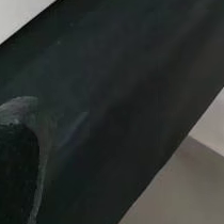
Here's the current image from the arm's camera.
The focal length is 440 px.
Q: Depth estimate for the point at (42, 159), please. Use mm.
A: Roughly 96 millimetres
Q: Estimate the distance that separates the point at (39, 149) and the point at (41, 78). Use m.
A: Roughly 0.127 metres
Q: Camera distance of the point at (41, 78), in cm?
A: Roughly 21.9 centimetres
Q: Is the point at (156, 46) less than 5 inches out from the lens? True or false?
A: False
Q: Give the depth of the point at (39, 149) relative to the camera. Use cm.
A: Roughly 9.5 centimetres
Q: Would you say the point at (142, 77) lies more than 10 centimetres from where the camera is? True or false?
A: True
